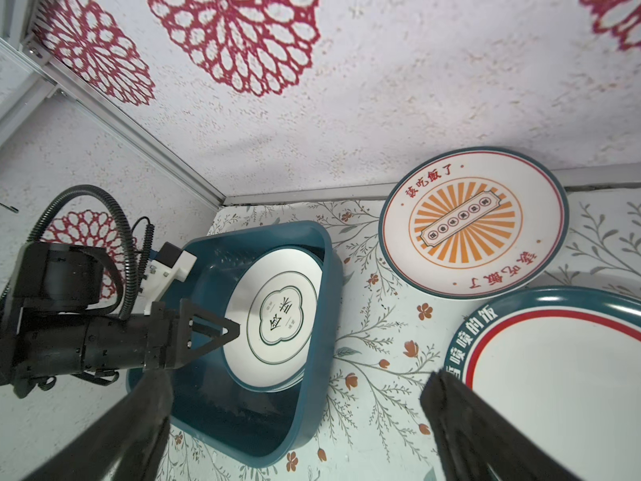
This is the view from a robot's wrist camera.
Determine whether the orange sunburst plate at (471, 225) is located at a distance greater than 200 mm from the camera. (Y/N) Y
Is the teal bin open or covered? The teal bin is open at the top, with no lid on it.
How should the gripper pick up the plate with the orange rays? Grip it gently by its rim and keep it level so it doesn't slip or chip.
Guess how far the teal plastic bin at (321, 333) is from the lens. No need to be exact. about 281 mm
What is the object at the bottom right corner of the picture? It is a white plate with a wide teal rim and a red ring, partly cut off by the edge of the photo.
